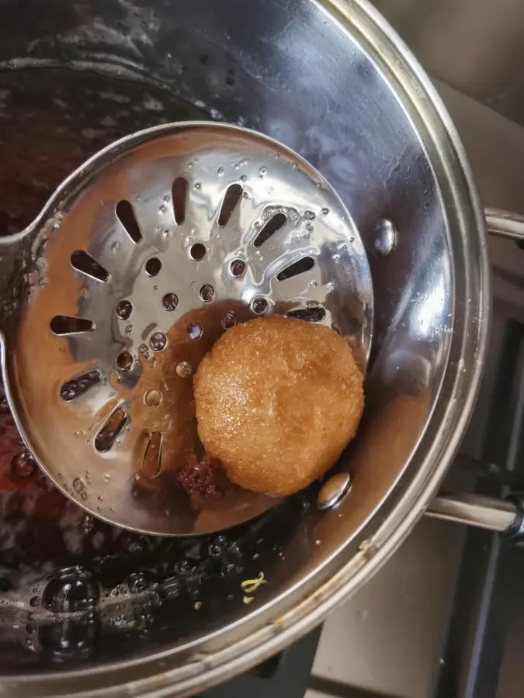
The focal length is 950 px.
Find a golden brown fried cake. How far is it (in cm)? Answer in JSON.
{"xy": [278, 402], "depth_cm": 25.8}
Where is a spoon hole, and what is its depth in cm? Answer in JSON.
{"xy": [153, 456], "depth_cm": 28.1}
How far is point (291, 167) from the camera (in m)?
0.286
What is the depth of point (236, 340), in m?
0.271
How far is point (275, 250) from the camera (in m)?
0.288
